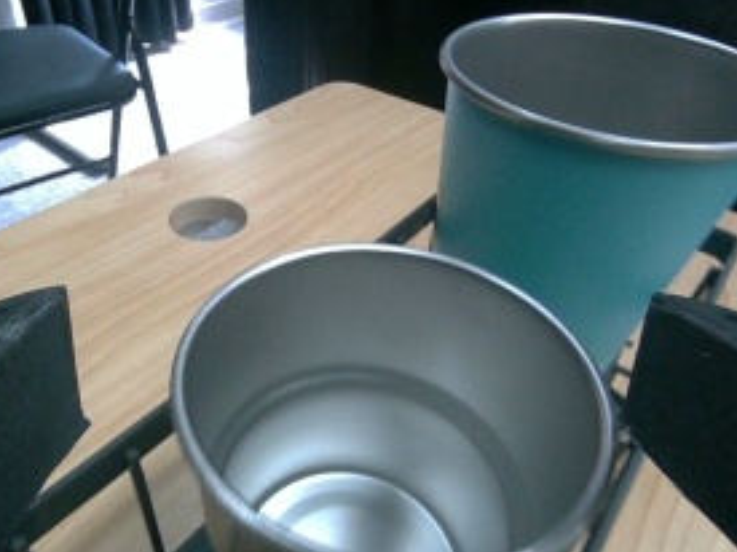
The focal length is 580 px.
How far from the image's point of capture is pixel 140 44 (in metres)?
1.025

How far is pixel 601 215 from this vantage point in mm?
137

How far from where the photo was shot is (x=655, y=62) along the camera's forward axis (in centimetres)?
18.4

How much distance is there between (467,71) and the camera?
17.4 cm

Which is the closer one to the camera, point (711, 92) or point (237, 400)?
point (237, 400)

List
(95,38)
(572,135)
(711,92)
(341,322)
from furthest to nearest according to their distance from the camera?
(95,38)
(711,92)
(341,322)
(572,135)

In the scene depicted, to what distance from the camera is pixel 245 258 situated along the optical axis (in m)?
0.337

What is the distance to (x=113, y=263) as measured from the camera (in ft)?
1.054

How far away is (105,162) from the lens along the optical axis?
4.742 feet

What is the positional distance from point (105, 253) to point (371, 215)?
0.168 m

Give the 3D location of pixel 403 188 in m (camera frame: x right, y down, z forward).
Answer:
(0.023, -0.060, 0.414)

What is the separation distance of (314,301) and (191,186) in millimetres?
284

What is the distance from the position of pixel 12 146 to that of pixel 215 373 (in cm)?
182.4

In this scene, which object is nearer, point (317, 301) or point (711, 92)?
point (317, 301)

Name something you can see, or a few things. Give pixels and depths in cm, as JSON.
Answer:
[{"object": "steel cup", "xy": [392, 427], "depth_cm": 16.1}, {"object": "teal cup", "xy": [588, 196], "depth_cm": 13.4}]

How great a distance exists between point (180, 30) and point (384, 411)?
8.393 ft

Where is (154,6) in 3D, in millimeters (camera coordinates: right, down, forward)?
(-828, -1038, 2182)

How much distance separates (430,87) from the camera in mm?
1469
